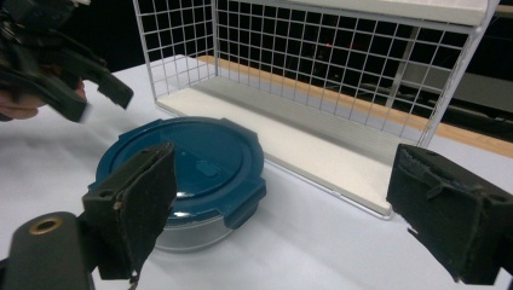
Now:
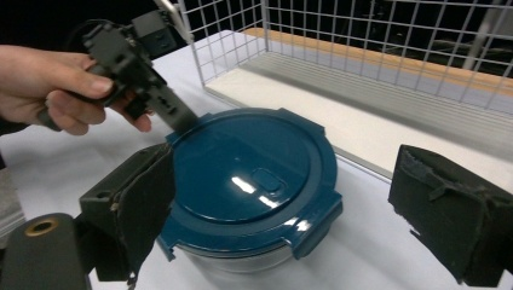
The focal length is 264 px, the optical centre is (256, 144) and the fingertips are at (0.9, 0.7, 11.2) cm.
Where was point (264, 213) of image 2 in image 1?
[202, 192]
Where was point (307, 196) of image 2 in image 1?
[239, 181]
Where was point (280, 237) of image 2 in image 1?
[214, 208]
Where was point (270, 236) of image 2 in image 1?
[206, 207]
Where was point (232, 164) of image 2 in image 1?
[179, 157]
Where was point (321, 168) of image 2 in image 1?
[251, 163]
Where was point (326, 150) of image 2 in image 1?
[257, 150]
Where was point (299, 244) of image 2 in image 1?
[230, 213]
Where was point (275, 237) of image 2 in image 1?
[210, 208]
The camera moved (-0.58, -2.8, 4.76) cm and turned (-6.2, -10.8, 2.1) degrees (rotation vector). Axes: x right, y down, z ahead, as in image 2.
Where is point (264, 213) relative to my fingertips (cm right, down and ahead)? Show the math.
Match in image 1: (202, 192)
Lens distortion: small
Corrected for the turn = (202, 192) rotated by (6.2, 10.8, -2.1) degrees = (254, 163)
Parallax in y = 163 − 213 = -50 px
Pixels from centre = 163 − 144 = 19 px
Depth = (focal length × move down − pixels from centre × move ahead) ÷ parallax = (264 × (-2.8) − 19 × 4.76) ÷ (-50) = (-739.2 − 90.44) ÷ (-50) = -829.64 ÷ (-50) = 16.6 cm
Right of the camera = (x − centre x) × depth ÷ focal length = (264 − 256) × 16.6 ÷ 264 = 0.5 cm
Down from the camera = (y − centre y) × depth ÷ focal length = (213 − 144) × 16.6 ÷ 264 = 4.3 cm
From the fingertips = (right, down, depth) − fingertips = (0.5, 4.3, 16.6) − (0.9, 0.7, 11.2) = (-0.4, 3.6, 5.4) cm
Would closing now pinch that exact spot? no
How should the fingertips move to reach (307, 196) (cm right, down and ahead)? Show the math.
Match in image 1: (239, 181)
Lens distortion: small
Corrected for the turn = (239, 181) rotated by (6.2, 10.8, -2.1) degrees = (290, 152)
Parallax in y = 152 − 196 = -44 px
Pixels from centre = 152 − 144 = 8 px
Depth = (focal length × move down − pixels from centre × move ahead) ÷ parallax = (264 × (-2.8) − 8 × 4.76) ÷ (-44) = (-739.2 − 38.08) ÷ (-44) = -777.28 ÷ (-44) = 17.7 cm
Right of the camera = (x − centre x) × depth ÷ focal length = (307 − 256) × 17.7 ÷ 264 = 3.4 cm
Down from the camera = (y − centre y) × depth ÷ focal length = (196 − 144) × 17.7 ÷ 264 = 3.5 cm
From the fingertips = (right, down, depth) − fingertips = (3.4, 3.5, 17.7) − (0.9, 0.7, 11.2) = (2.5, 2.8, 6.5) cm
Would closing now pinch that exact spot? no
